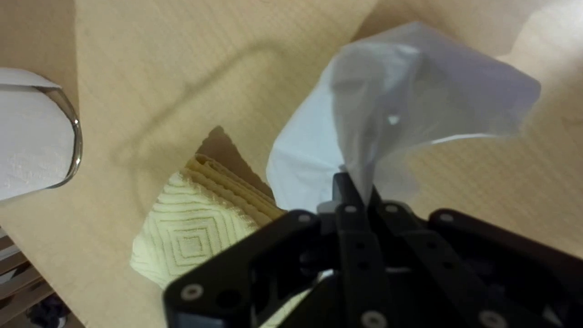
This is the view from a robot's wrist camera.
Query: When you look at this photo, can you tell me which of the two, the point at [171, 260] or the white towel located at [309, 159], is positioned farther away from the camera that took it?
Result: The point at [171, 260].
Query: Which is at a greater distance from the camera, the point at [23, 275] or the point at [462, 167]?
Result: The point at [23, 275].
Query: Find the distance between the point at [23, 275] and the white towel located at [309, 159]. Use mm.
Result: 783 mm.
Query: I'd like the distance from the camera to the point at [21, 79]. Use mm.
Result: 391 mm.
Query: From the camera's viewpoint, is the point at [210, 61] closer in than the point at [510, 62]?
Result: No.
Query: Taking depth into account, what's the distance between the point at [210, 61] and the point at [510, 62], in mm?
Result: 272 mm.
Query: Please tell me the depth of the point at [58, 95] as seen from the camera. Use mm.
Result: 419 mm.
